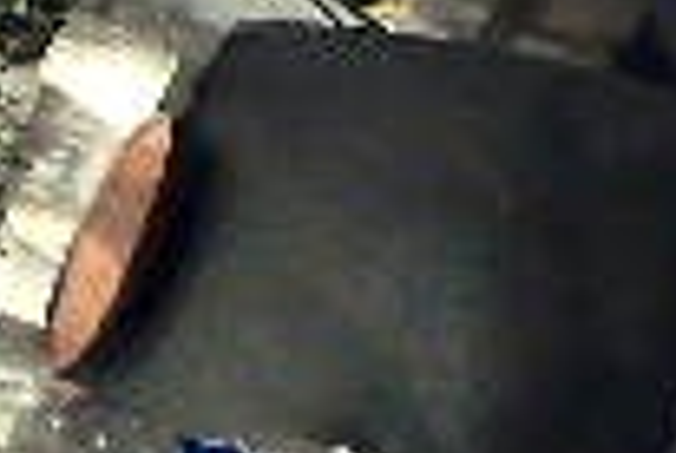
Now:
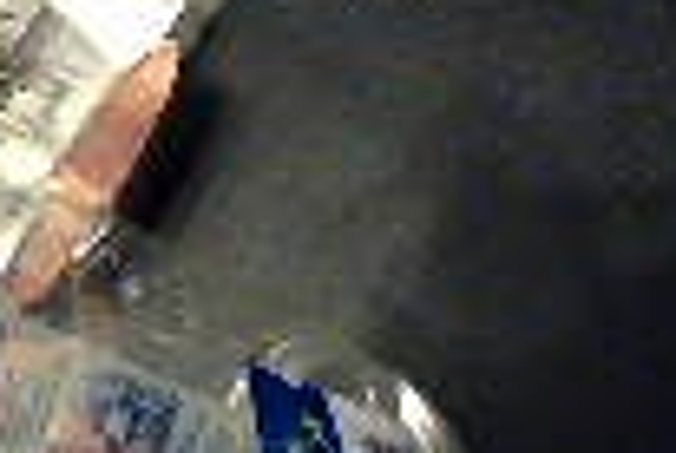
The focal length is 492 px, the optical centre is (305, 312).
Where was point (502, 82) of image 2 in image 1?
[435, 150]
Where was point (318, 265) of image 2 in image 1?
[293, 330]
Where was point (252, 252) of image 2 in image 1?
[244, 317]
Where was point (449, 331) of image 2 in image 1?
[390, 390]
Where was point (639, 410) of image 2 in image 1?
out of view
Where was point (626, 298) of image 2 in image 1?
[525, 360]
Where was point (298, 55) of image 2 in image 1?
[275, 120]
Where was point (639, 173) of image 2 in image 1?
[543, 240]
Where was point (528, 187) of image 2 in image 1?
[452, 256]
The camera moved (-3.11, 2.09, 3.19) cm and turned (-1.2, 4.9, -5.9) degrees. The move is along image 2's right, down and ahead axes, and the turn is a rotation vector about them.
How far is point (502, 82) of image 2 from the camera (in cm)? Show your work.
Same point in image 1: (435, 150)
Lens distortion: too large to triangulate
Depth ≈ 17.4 cm
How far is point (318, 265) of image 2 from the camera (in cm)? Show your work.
Same point in image 1: (293, 330)
Lens distortion: small
Corrected for the turn = (293, 330) rotated by (1.2, -4.9, 5.9) degrees = (250, 316)
Disparity in x = 250 - 318 = -68 px
Pixels from centre = 250 - 305 = -55 px
Depth = (focal length × move right - pixels from centre × move ahead) / disparity = (492 × (-3.11) - (-55) × 3.19) / (-68) = (-1530.12 - (-175.45)) / (-68) = -1354.67 / (-68) = 19.9 cm
